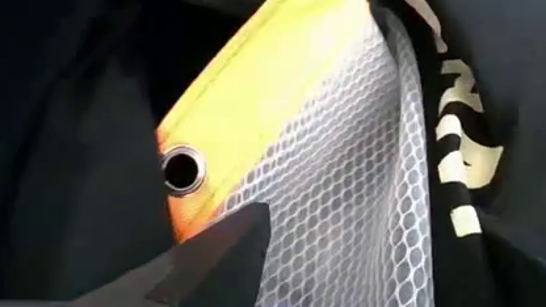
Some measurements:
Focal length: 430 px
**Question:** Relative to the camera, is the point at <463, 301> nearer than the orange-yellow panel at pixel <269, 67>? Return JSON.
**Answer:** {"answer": true}

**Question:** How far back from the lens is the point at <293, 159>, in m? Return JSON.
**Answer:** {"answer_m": 0.125}

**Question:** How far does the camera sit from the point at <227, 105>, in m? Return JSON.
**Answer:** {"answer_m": 0.125}

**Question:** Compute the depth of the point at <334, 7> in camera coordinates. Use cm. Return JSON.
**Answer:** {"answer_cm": 12.8}

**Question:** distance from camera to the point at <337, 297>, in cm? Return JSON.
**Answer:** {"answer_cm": 10.9}

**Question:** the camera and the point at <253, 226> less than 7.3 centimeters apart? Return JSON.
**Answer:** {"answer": false}

